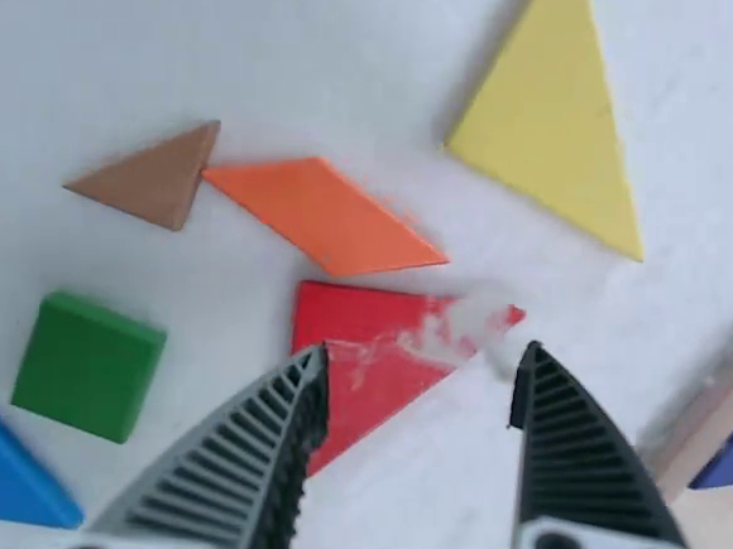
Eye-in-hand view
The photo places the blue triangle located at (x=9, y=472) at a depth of seventeen centimetres.
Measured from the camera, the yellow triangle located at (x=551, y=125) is seventeen centimetres away.
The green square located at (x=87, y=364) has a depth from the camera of seventeen centimetres.
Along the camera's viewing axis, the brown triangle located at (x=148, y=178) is seventeen centimetres out.
